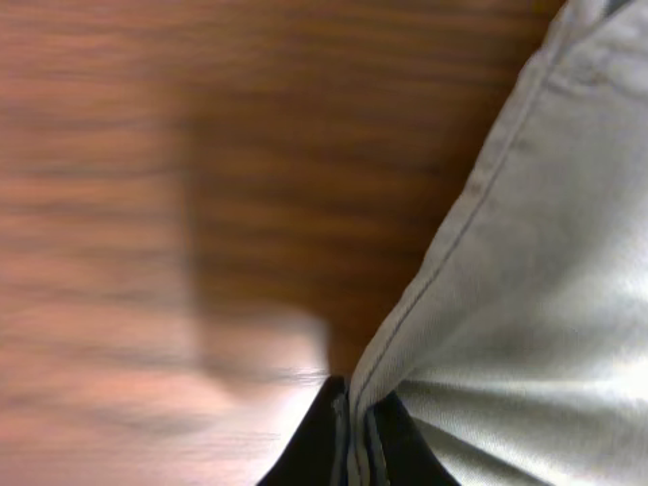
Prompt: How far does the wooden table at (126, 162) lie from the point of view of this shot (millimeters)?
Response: About 111 mm

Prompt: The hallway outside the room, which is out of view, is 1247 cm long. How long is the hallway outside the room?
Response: The hallway outside the room is 1247 cm long.

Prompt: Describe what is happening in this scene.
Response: A dark gripper at the bottom of the view is pinching the stitched edge of a light grey or beige fabric item. The fabric fills the right side, and a blurry brown wood-grain surface with a shadow and a bright reflection is on the left.

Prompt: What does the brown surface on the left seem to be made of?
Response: It seems to be made of wood, with a visible grain.

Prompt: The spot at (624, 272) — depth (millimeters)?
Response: About 115 mm

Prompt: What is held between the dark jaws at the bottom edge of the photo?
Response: The edge of a pale cloth

